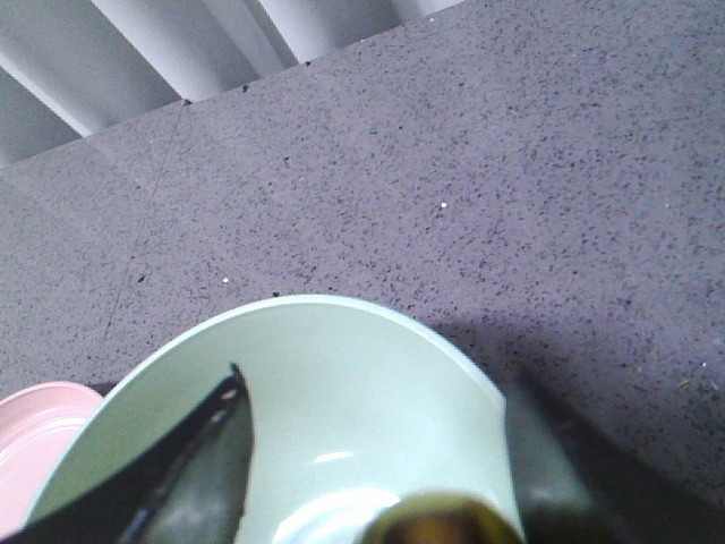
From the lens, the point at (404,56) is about 42.3 cm away.
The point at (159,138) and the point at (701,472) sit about 48.5 cm from each other.
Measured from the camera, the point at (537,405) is 9.4 cm away.
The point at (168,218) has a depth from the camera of 44.2 cm.
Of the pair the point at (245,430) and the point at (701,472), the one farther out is the point at (701,472).
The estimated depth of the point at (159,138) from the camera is 52.0 cm.
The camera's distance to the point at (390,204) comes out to 34.4 cm.
